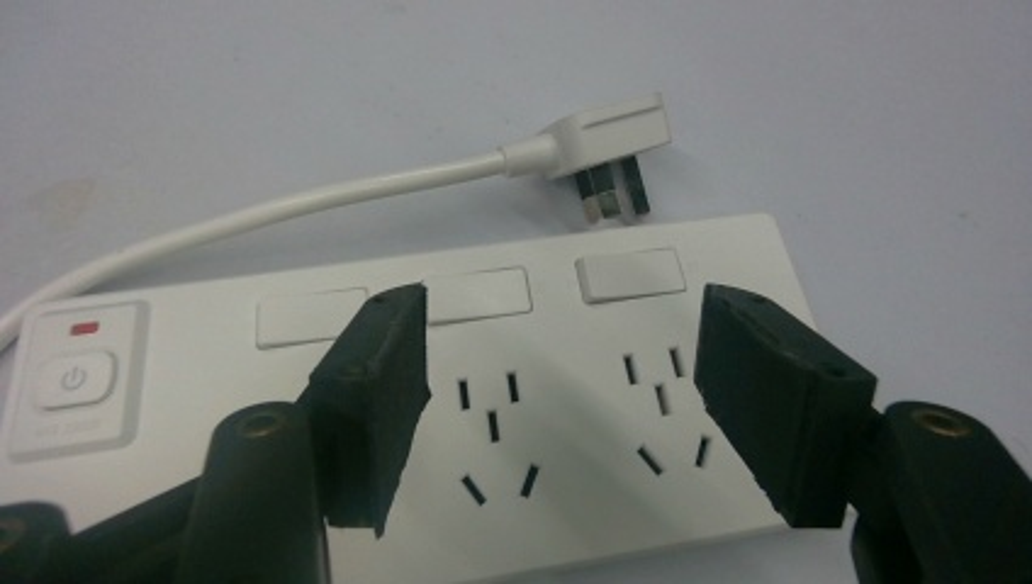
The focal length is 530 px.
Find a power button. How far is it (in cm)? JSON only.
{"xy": [76, 378], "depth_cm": 13.2}
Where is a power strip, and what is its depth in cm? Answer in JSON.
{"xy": [575, 468], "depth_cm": 13.0}
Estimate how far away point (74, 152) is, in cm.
18.9
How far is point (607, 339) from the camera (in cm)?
14.2
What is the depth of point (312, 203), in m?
0.155
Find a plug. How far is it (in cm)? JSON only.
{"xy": [590, 144], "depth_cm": 15.5}
